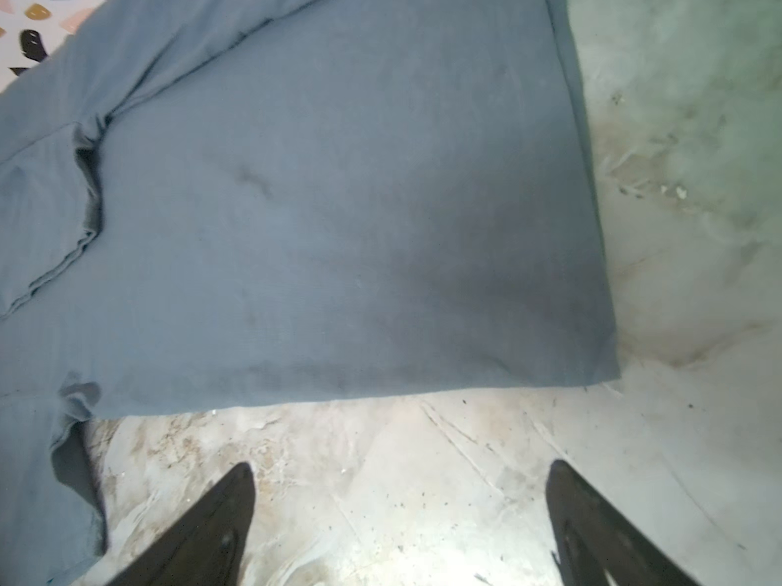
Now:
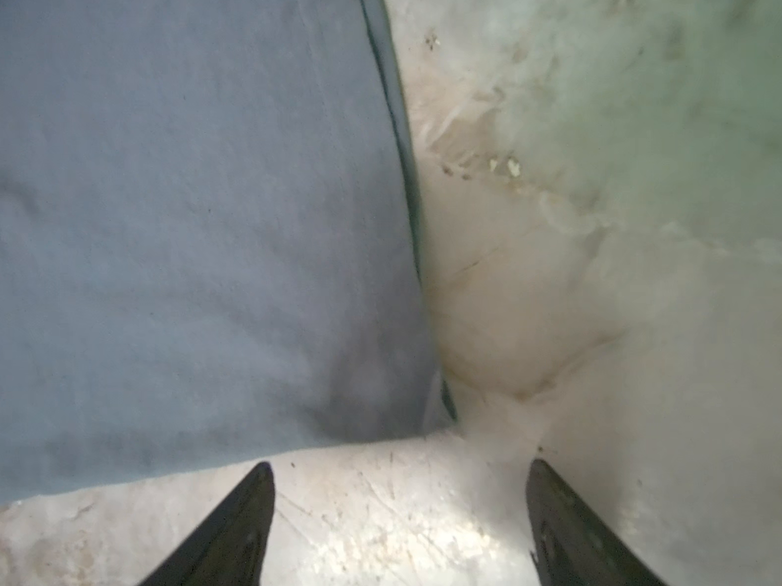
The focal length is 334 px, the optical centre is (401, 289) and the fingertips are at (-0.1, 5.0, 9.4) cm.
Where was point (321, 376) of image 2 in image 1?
[502, 332]
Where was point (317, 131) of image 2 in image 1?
[516, 155]
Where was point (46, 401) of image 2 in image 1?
[256, 334]
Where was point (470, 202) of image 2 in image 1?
[641, 215]
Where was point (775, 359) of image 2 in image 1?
out of view
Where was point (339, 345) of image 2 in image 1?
[523, 310]
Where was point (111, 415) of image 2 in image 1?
[310, 350]
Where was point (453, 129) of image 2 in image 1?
[630, 162]
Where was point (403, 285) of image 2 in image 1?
[591, 267]
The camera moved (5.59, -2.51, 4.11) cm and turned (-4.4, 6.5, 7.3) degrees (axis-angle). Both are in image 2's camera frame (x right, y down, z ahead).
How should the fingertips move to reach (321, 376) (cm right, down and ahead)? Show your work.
In image 1: (502, 332)
Lens distortion: small
Corrected for the turn = (502, 332) rotated by (4.4, -6.5, -7.3) degrees = (464, 295)
Shift in x = 464 - 321 = 143 px
Pixels from centre = 464 - 401 = 63 px
Depth = (focal length * move right - pixels from centre * move ahead) / shift = (334 * 5.59 - 63 * 4.11) / 143 = (1867.06 - 258.93) / 143 = 1608.13 / 143 = 11.2 cm
Right of the camera = (x - centre x) * depth / focal length = (321 - 401) * 11.2 / 334 = -2.7 cm
Down from the camera = (y - centre y) * depth / focal length = (376 - 289) * 11.2 / 334 = 2.9 cm
From the fingertips = (right, down, depth) - fingertips = (-2.7, 2.9, 11.2) - (-0.1, 5.0, 9.4) = (-2.6, -2.1, 1.8) cm
If I closed now, would that point be between the fingertips? no
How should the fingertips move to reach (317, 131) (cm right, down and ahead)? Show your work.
In image 1: (516, 155)
Lens distortion: small
Corrected for the turn = (516, 155) rotated by (4.4, -6.5, -7.3) degrees = (459, 117)
Shift in x = 459 - 317 = 142 px
Pixels from centre = 459 - 401 = 58 px
Depth = (focal length * move right - pixels from centre * move ahead) / shift = (334 * 5.59 - 58 * 4.11) / 142 = (1867.06 - 238.38) / 142 = 1628.68 / 142 = 11.5 cm
Right of the camera: about -2.9 cm
Down from the camera: about -5.1 cm
From the fingertips = (right, down, depth) - fingertips = (-2.9, -5.1, 11.5) - (-0.1, 5.0, 9.4) = (-2.8, -10.1, 2.1) cm
If I closed now, would that point be between the fingertips? no
